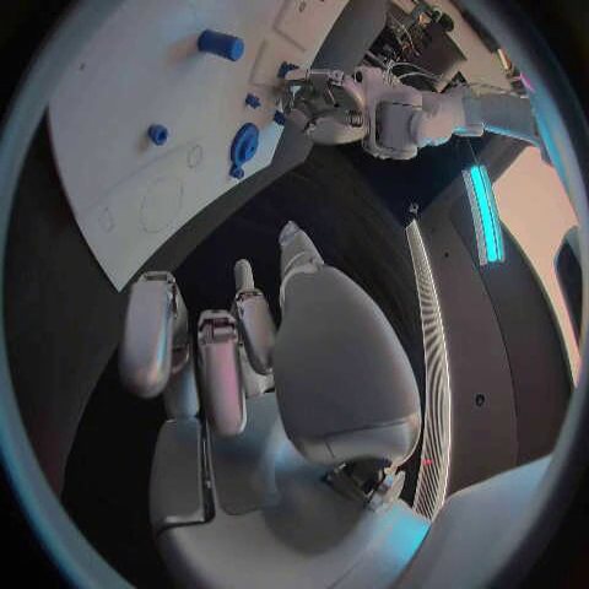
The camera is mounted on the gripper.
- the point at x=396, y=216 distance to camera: 2.11 m
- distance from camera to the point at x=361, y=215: 1.40 m
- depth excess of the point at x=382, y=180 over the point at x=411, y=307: 0.60 m
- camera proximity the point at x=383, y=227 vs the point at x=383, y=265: the point at x=383, y=265
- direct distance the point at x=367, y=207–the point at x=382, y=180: 0.81 m
